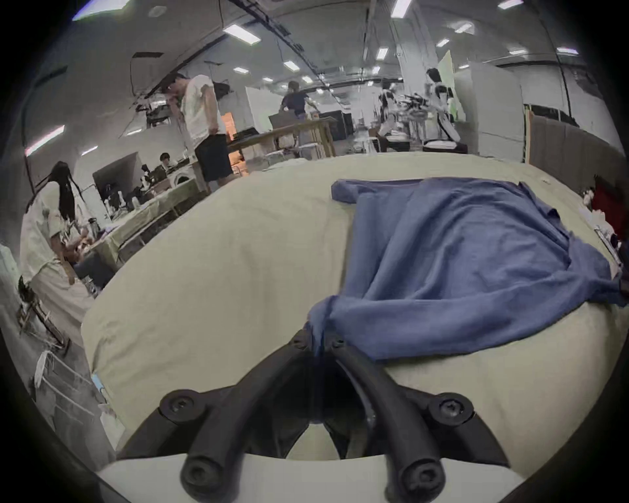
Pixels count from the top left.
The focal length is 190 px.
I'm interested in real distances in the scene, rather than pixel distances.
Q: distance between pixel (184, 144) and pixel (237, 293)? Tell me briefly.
Roughly 8195 mm.
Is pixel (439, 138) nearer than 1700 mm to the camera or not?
No.
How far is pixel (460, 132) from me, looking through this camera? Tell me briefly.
About 2248 mm.
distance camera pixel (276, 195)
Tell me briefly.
The camera is 549 mm from pixel (276, 195).
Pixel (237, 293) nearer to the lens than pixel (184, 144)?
Yes.
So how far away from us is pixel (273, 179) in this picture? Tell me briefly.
About 750 mm from the camera.
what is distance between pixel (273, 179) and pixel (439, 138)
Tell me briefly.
I'd say 3290 mm.
